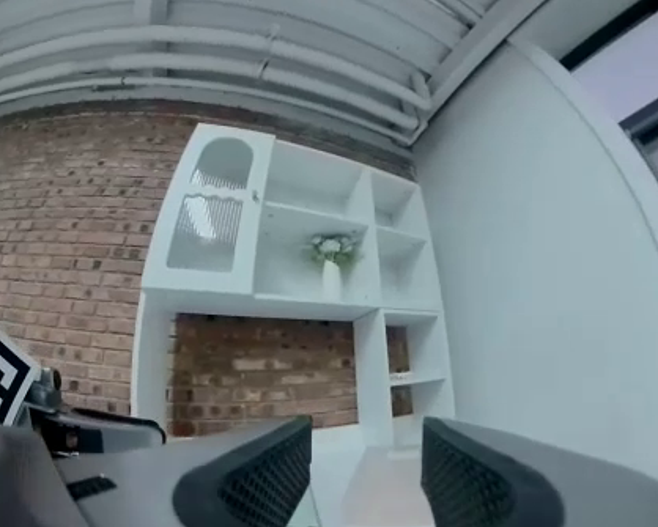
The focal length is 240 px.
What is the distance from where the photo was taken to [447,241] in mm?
1205

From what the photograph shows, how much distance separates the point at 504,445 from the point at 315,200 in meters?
1.139

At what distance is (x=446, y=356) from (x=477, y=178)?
3.028ft

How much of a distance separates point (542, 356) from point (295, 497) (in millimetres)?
984

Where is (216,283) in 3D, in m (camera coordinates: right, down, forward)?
(-0.299, 0.048, 0.610)

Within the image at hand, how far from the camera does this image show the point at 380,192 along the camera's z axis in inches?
44.97

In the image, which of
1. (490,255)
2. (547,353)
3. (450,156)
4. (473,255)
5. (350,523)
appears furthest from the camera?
(450,156)

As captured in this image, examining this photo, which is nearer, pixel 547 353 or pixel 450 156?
pixel 547 353

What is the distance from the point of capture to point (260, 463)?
0.066m

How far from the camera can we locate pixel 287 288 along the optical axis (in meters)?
0.928

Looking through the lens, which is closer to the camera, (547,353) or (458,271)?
(547,353)

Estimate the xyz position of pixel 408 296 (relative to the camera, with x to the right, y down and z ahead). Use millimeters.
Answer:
(357, 144, 1021)

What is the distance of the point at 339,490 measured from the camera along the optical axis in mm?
440

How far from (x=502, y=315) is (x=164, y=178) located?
5.368 ft

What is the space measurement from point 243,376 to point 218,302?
32.5cm

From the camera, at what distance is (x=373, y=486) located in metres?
0.334

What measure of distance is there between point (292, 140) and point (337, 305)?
1.107 m

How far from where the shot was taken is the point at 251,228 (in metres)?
0.709

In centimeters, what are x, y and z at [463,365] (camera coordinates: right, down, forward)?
(63.1, 47.1, 93.5)

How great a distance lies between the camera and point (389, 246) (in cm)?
102.3

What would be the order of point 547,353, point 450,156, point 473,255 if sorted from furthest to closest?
point 450,156 → point 473,255 → point 547,353

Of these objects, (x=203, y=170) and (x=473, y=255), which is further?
(x=473, y=255)

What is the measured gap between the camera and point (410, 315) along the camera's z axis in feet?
2.668
